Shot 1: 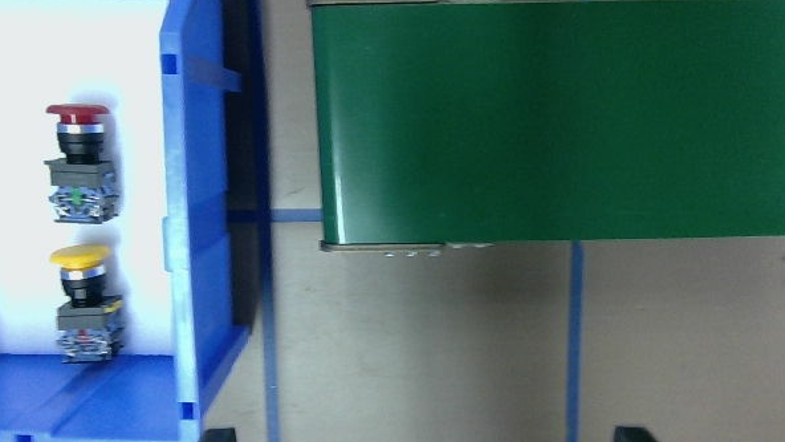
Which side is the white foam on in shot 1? left
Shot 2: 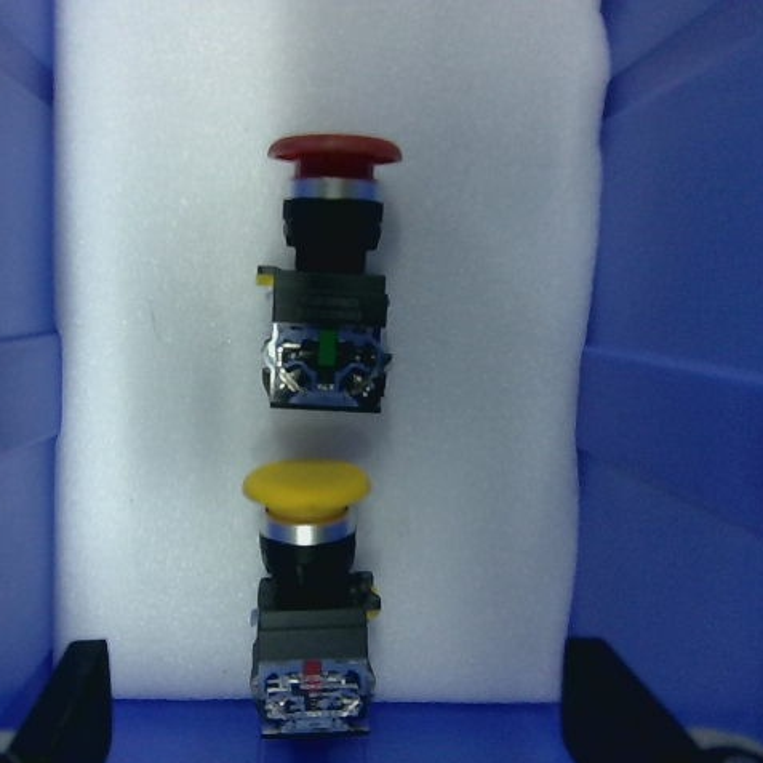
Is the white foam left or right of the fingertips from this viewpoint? left
